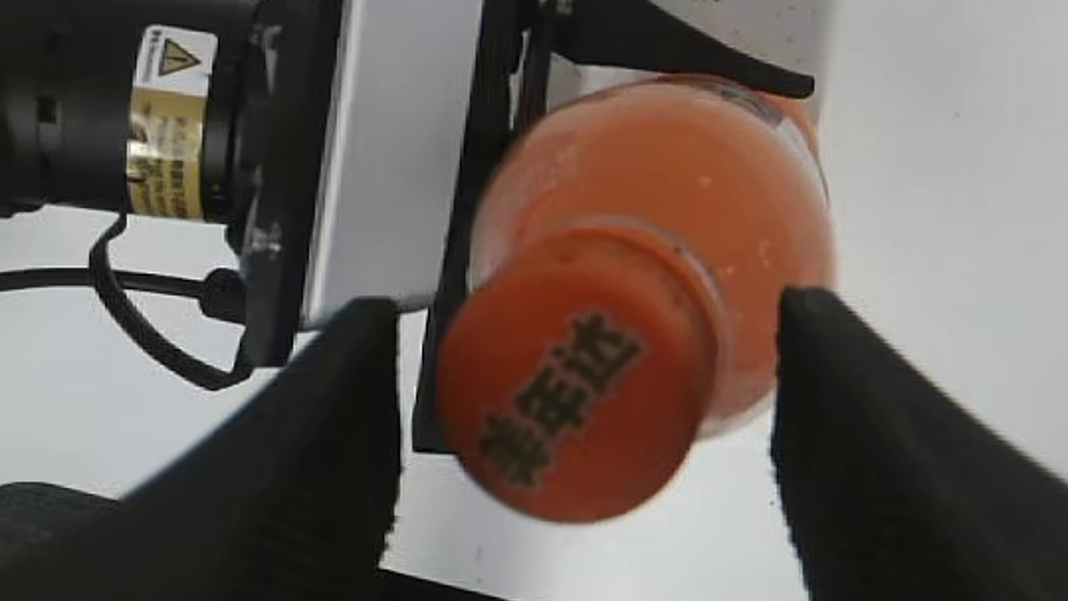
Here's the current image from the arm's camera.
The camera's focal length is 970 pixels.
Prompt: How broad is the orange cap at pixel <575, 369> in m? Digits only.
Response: 0.033

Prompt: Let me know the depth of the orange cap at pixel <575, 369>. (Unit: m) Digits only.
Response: 0.102

